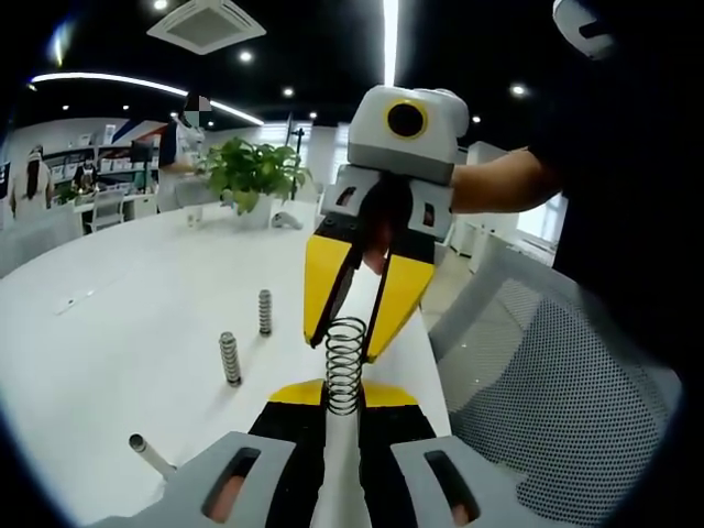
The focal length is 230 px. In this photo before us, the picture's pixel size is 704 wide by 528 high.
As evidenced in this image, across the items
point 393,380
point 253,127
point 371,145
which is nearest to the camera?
point 371,145

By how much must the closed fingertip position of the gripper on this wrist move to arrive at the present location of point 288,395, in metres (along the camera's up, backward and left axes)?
(0.007, 0.030, 0.028)

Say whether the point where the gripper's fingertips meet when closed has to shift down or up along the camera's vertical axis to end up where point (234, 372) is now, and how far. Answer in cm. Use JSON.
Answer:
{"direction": "down", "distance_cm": 3.2}

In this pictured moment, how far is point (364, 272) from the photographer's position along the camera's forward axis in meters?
0.520

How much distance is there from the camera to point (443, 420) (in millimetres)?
176

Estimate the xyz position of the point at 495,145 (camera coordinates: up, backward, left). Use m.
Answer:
(2.730, -3.714, -3.188)

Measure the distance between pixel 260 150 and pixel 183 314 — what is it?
0.649 metres

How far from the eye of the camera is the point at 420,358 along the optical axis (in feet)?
0.877

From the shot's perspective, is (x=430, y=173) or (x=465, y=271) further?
(x=465, y=271)

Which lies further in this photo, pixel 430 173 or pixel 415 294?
pixel 430 173

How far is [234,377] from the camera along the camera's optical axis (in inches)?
7.15

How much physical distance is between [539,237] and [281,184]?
4684mm

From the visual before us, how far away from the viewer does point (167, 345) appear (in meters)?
0.201

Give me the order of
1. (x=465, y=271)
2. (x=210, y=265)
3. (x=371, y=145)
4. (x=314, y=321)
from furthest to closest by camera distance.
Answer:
(x=465, y=271) > (x=210, y=265) > (x=371, y=145) > (x=314, y=321)

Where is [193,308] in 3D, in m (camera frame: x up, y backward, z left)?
(-0.052, -0.281, 0.223)

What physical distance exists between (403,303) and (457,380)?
24.1cm

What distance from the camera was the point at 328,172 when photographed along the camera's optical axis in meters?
4.729

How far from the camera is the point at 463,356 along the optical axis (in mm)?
273

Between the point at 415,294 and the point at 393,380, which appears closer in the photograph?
the point at 415,294

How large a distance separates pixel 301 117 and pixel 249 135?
1336 mm

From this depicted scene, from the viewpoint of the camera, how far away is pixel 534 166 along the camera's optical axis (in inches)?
10.15

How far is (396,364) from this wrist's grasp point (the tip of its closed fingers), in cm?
15.5

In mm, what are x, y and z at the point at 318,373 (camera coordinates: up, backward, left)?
(-104, -224, 30)

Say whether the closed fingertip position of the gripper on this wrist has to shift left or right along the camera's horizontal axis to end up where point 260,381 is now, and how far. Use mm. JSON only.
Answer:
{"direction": "left", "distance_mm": 88}

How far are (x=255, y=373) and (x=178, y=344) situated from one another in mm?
105

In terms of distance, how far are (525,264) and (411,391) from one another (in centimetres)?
20.6

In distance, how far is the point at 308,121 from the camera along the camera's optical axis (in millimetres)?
4411
